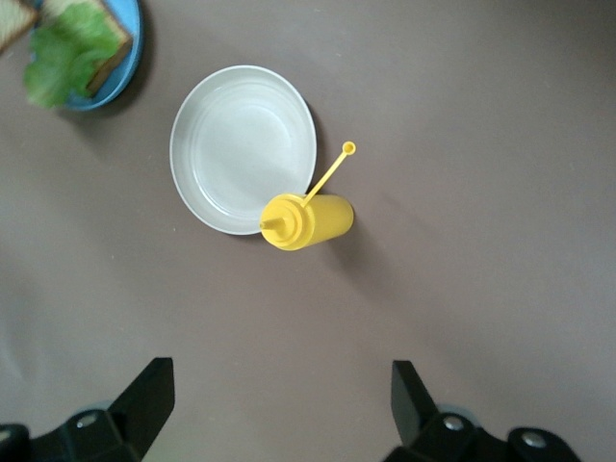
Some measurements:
How much distance lies between the spot at pixel (x=49, y=318) and the spot at pixel (x=492, y=27), point to point? In cm, please. Roughly is fine.
about 74 cm

So how far away from us is the spot at pixel (x=209, y=389) in this picture? In cm, please. Roughly is fine.
about 51 cm

Estimate depth: the spot at pixel (x=492, y=27). In cm, please. Roughly is fine.
about 36 cm

In this image, which is closer: the spot at pixel (x=404, y=139) or the spot at pixel (x=176, y=198)?
the spot at pixel (x=404, y=139)

Need the farther of the spot at pixel (x=292, y=341) and the spot at pixel (x=49, y=318) from the camera.
the spot at pixel (x=49, y=318)

please estimate depth for the spot at pixel (x=563, y=281)
In cm, please. Roughly is fine.
about 35 cm

Let me check the distance from the spot at pixel (x=404, y=139) to the spot at pixel (x=563, y=281). In cm, please. Roughly is fine.
about 21 cm

